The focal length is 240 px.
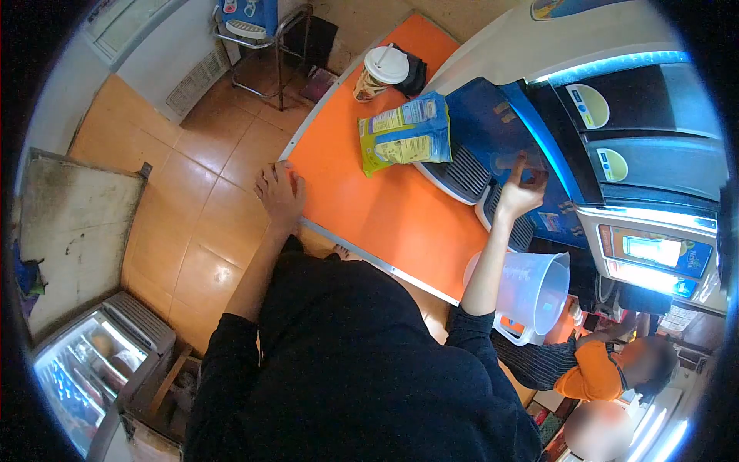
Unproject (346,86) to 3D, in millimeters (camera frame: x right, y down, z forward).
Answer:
(-67, -372, 488)

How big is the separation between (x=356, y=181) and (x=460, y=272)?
1.277ft

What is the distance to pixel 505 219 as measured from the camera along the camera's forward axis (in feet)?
1.218

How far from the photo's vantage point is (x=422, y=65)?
20.97 inches

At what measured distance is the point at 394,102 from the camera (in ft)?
1.727

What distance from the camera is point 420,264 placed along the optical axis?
61.0 cm

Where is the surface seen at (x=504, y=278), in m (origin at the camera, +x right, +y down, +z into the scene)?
(0.327, 0.098, 0.521)

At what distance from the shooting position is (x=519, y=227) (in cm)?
62.5

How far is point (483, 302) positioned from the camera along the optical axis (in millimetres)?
393

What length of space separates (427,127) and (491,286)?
1.036 feet

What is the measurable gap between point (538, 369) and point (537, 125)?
1155 millimetres

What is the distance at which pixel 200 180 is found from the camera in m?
1.033

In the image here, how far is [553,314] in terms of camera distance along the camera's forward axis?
49.8 centimetres

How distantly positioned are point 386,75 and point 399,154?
0.160 m

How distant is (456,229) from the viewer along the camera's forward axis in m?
0.631

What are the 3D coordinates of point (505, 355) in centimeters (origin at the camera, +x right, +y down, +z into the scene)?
(67.9, 60.1, 97.3)

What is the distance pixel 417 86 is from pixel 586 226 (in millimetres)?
538

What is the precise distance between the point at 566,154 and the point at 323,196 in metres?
0.478
